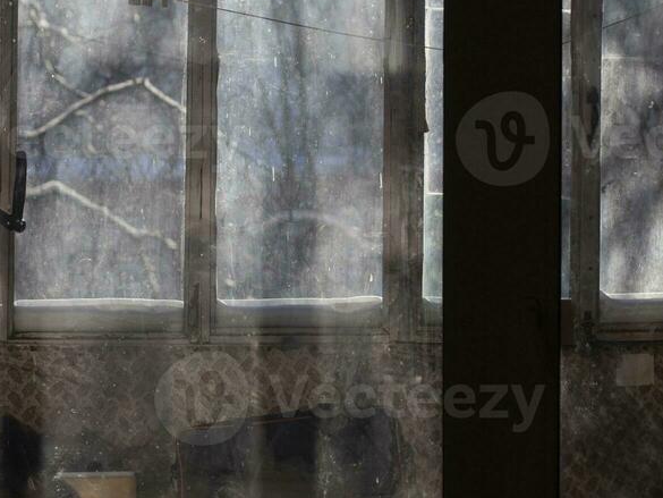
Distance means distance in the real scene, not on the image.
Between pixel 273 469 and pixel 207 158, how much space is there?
1.92ft

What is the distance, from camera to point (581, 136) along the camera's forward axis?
221 cm

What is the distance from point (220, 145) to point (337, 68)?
0.84 feet

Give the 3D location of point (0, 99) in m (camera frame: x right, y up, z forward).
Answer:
(-0.62, 0.28, 2.25)

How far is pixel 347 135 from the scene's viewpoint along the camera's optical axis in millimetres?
2243

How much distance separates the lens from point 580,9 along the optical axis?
7.20ft

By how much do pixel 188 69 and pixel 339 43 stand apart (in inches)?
11.1

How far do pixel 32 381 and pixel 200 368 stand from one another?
1.04 feet

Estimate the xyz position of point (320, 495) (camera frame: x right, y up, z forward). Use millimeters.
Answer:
(-22, -450, 2285)

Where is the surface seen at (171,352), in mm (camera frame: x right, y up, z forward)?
(-296, -190, 2275)

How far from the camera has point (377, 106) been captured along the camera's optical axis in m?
2.23

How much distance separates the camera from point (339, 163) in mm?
2247

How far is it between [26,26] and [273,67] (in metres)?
0.47

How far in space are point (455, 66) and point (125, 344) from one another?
0.79 metres

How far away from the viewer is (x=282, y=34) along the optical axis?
7.31 feet

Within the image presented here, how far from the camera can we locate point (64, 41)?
224 centimetres

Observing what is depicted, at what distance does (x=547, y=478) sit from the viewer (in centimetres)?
223

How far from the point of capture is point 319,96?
2.24m
